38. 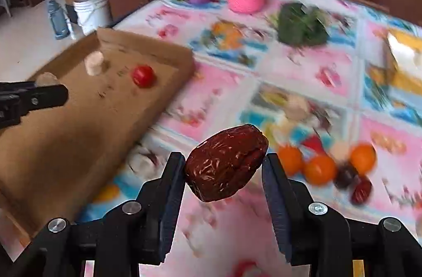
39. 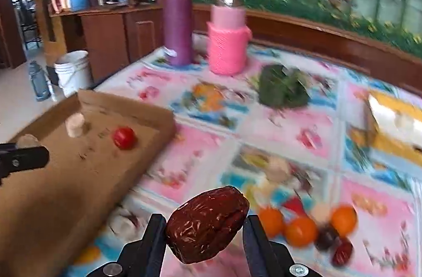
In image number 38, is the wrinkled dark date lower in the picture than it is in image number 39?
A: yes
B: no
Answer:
B
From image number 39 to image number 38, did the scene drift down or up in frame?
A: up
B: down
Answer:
A
